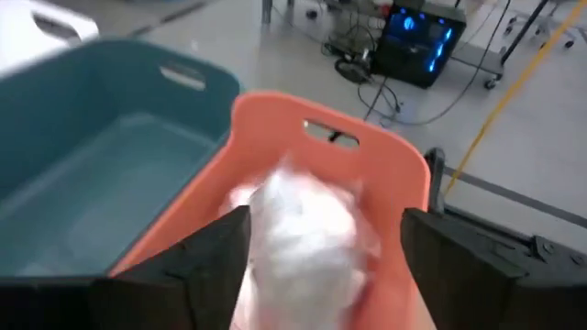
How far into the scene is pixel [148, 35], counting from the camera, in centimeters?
212.1 cm
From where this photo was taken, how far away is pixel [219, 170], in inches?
8.5 in
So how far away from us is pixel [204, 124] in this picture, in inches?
11.0 in
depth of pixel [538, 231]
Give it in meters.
1.375 m
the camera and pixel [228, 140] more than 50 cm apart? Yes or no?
No
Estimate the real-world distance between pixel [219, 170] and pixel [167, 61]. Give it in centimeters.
11.7 cm
